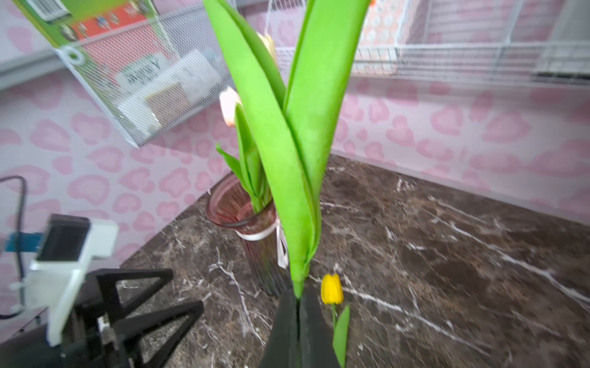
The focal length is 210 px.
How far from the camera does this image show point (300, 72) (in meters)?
0.06

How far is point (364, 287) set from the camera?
0.36 m

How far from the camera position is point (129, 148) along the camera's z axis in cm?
51.5

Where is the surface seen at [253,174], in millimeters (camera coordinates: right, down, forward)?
(-45, -11, 235)

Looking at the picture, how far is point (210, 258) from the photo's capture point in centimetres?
47.8

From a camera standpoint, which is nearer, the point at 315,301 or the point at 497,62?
the point at 315,301

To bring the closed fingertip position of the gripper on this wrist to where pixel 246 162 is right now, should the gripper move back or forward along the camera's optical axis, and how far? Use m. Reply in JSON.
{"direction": "forward", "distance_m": 0.134}

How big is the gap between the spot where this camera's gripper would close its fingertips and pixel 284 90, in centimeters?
8.4

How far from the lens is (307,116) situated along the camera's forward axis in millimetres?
65

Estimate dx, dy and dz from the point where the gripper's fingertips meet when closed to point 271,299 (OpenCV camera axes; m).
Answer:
(-0.040, 0.150, 0.290)

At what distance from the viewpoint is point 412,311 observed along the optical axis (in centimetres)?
32.4

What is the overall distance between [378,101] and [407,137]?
10.9cm

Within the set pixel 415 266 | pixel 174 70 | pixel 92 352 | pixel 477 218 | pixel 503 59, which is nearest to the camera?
pixel 92 352

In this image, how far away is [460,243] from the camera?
0.38m

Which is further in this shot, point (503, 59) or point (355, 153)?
point (355, 153)

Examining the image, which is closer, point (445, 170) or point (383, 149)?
point (445, 170)

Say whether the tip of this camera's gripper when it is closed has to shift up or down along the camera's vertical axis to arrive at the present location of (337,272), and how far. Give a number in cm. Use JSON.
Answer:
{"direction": "down", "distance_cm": 10.4}

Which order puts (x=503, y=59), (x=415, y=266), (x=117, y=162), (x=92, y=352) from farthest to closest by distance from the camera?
(x=117, y=162) > (x=415, y=266) > (x=503, y=59) > (x=92, y=352)

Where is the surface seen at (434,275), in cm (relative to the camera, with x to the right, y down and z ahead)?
(24.2, 14.5, 35.2)

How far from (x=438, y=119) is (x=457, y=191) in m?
0.15

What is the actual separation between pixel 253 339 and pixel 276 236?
184 millimetres

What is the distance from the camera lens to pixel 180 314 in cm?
19.4

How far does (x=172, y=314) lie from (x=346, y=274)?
0.958 ft

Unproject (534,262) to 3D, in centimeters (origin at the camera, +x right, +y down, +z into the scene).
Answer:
(39.0, 11.8, 33.2)

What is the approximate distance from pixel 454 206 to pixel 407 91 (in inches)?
9.74

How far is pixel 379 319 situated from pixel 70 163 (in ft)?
2.21

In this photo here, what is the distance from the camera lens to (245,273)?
433 mm
